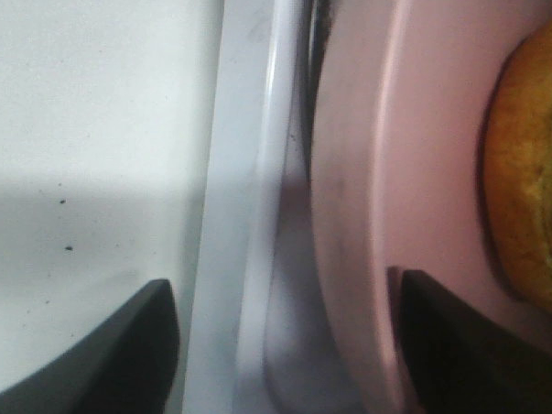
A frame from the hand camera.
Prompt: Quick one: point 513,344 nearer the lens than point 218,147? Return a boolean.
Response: True

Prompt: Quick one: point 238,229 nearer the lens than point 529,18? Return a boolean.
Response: True

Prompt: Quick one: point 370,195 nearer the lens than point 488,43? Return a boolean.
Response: True

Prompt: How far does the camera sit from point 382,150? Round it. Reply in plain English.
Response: By my estimate, point 382,150 is 7 centimeters from the camera.

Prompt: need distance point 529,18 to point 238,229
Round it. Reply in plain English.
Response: A straight line from point 529,18 to point 238,229 would be 12 centimeters long.

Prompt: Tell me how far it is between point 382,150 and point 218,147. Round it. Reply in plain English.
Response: The vector from point 382,150 to point 218,147 has a length of 6 centimeters.

